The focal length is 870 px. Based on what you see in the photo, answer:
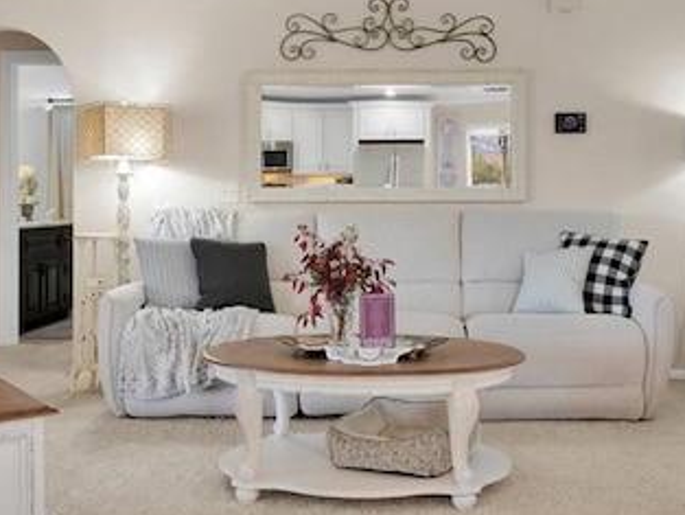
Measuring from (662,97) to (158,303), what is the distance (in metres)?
3.22

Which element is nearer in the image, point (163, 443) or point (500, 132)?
point (163, 443)

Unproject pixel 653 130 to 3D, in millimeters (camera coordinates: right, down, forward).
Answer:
(1909, -780, 5218)

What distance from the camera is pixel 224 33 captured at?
5326 millimetres

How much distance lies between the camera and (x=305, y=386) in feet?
10.0

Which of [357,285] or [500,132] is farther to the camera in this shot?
[500,132]

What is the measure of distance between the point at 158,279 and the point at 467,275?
1735 millimetres

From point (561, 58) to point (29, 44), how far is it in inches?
160

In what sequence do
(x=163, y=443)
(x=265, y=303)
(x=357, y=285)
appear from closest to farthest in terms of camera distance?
(x=357, y=285)
(x=163, y=443)
(x=265, y=303)

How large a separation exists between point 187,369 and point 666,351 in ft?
7.65

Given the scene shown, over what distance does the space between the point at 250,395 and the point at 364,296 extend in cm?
55

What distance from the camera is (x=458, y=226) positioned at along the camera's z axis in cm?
511

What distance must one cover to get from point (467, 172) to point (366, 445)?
2.56 m

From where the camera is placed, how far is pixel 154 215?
17.0 ft

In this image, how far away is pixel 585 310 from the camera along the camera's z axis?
179 inches

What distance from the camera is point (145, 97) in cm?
536

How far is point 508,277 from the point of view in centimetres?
496

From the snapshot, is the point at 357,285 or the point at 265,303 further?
the point at 265,303

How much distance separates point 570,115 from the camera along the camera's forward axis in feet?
17.2

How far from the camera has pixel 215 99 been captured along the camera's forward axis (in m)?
5.35

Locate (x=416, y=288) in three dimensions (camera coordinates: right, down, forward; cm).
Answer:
(43, 17, 496)

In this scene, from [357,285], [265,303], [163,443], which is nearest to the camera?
[357,285]

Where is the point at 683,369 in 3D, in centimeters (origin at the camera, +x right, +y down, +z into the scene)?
(211, 69, 527)
